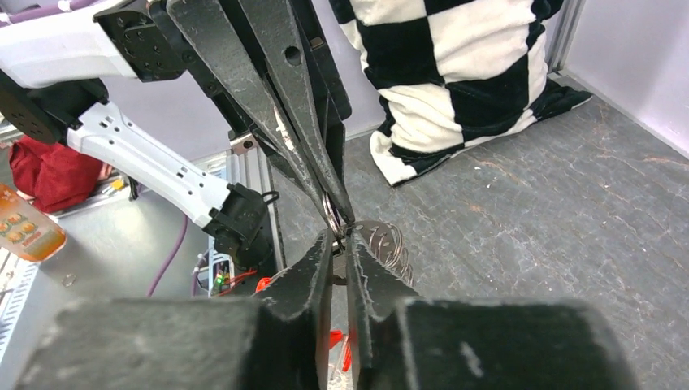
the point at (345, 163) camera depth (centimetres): 72
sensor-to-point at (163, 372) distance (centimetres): 3
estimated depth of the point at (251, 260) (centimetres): 56
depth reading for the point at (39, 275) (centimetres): 65
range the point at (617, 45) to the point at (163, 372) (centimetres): 91
